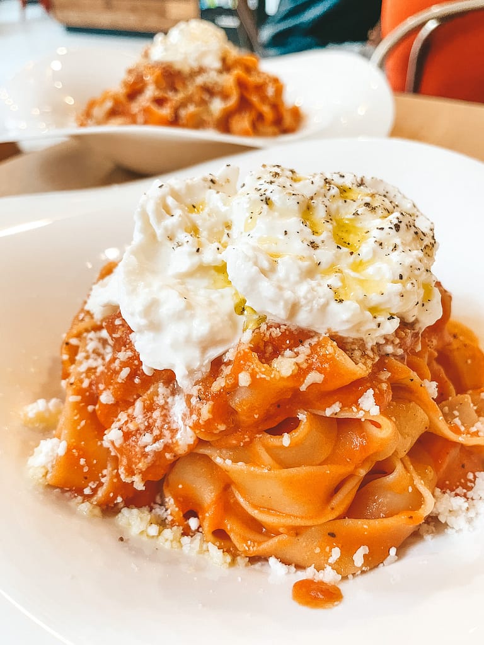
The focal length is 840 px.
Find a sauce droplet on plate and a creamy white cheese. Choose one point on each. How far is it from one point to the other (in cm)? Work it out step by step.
Sauce droplet on plate: pixel (316, 594), depth ≈ 20.5 cm
Creamy white cheese: pixel (268, 264), depth ≈ 20.7 cm
Offset in the image plane ≈ 8.1 cm
Depth offset = 20.7 - 20.5 = 0.2 cm
Total distance = √(offset in the image plane² + depth offset²) = √(8.1² + 0.2²) = 8.1 cm
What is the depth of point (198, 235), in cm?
22.5
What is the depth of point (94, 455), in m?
0.232
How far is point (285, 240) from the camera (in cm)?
21.6
